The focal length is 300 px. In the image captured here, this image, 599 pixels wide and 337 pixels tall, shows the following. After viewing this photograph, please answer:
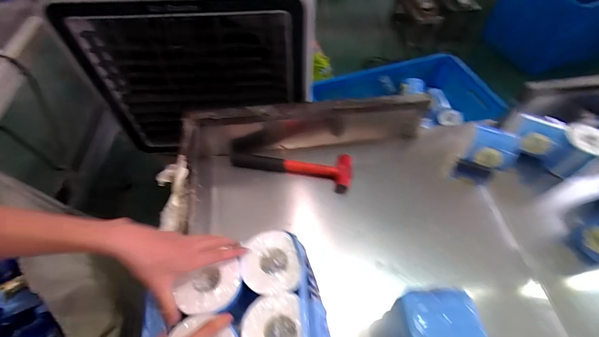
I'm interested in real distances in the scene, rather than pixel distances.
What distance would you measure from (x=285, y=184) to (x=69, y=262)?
1.554 feet

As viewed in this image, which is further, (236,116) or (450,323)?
(236,116)

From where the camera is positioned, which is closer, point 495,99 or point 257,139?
point 257,139

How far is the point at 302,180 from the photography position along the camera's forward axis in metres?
0.79

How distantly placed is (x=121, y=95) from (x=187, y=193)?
1.647 ft

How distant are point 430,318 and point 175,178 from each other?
508 millimetres

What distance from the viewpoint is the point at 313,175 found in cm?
79.2

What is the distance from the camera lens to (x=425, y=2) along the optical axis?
2.41 metres

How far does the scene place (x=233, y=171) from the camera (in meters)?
0.81

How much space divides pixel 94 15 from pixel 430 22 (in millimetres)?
2465

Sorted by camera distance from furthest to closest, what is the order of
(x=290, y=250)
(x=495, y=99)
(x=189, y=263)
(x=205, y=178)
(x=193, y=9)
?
1. (x=495, y=99)
2. (x=205, y=178)
3. (x=193, y=9)
4. (x=290, y=250)
5. (x=189, y=263)

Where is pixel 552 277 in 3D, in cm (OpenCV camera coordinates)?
(64.1, 27.6, 76.4)

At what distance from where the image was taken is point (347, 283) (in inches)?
32.37

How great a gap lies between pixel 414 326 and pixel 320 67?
1720mm

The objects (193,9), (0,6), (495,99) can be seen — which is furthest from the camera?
(495,99)

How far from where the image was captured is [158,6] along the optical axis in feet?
2.26

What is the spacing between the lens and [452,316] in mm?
438

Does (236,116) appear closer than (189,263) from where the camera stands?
No

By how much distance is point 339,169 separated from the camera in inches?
30.29

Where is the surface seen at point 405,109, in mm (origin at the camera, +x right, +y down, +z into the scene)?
(277, -154, 786)

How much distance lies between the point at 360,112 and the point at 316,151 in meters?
0.17

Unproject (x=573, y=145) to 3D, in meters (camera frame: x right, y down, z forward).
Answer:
(0.677, -0.057, 0.746)

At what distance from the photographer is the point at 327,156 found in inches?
34.96
